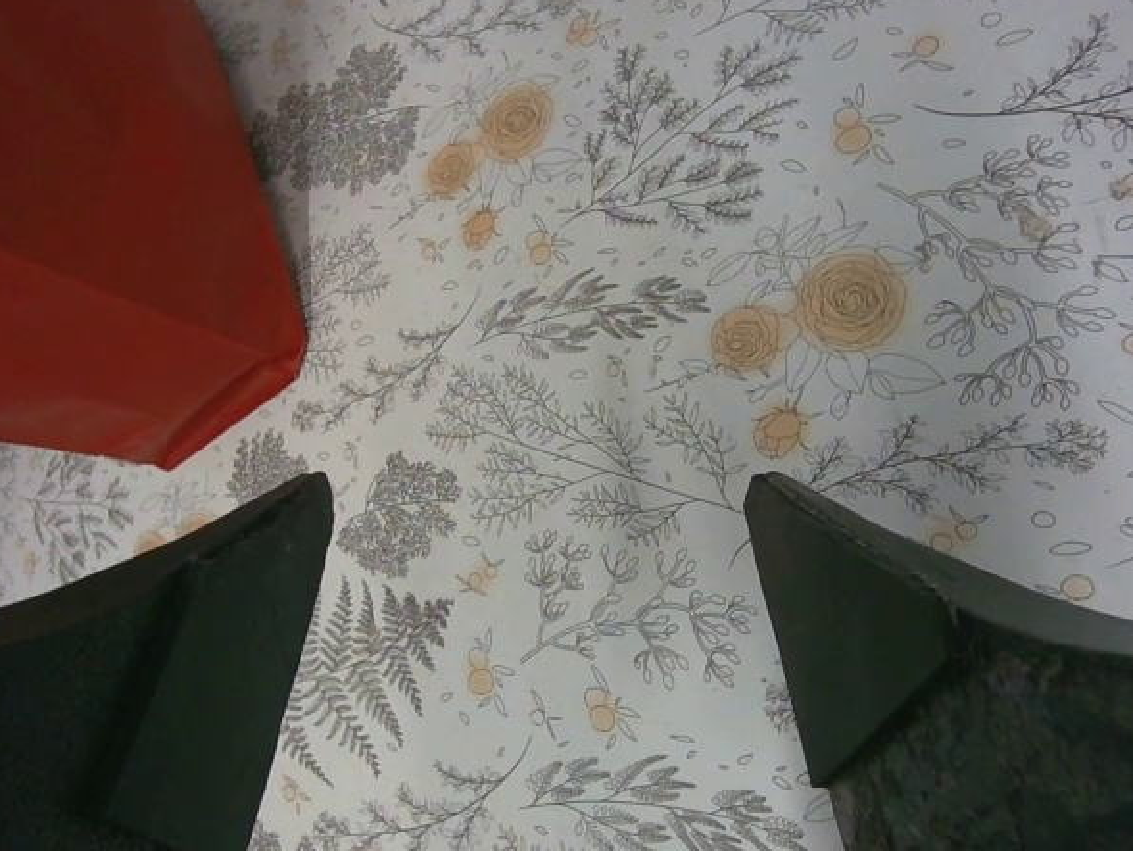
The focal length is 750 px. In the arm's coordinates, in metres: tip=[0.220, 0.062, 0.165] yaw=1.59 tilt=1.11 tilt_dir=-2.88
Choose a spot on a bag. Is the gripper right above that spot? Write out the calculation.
Bag: pixel (110, 308)
Spot straight below the gripper: (732, 513)
Offset right in the image ~ -0.227 m
Offset up in the image ~ 0.085 m
Image right, in the arm's axes = (cos(yaw), sin(yaw)) = (cos(1.59), sin(1.59)) = (-0.019, 1.000)
Image up, in the arm's axes = (-sin(yaw), cos(yaw)) = (-1.000, -0.019)
Move = offset right * image right + offset up * image up = -0.227 * (-0.019, 1.000) + 0.085 * (-1.000, -0.019) = (-0.081, -0.229) m
Goal = tip + move = (0.220, 0.062) + (-0.081, -0.229) = (0.139, -0.167) m
Distance to move = sqrt((-0.081)**2 + (-0.229)**2) = 0.243 m
Lined up (within 0.02 m)? 0.243 >= 0.02, so no
